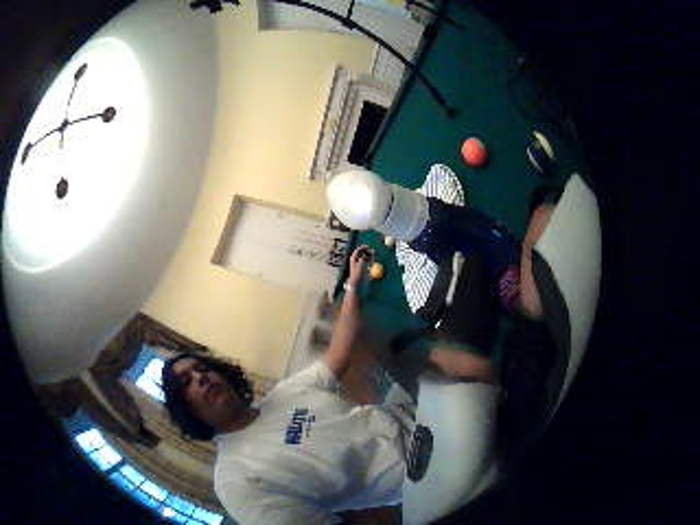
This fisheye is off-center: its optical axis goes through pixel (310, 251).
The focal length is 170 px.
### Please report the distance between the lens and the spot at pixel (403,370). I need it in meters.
About 0.272 m from the camera.

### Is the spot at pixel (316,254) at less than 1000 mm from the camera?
No

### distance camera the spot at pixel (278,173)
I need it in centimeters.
Roughly 324.9 cm from the viewpoint.

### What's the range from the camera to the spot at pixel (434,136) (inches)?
Approximately 15.9 in.

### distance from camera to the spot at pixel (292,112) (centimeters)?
279.9 cm from the camera.

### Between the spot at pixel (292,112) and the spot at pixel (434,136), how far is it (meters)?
Around 3.497 m, point to point.

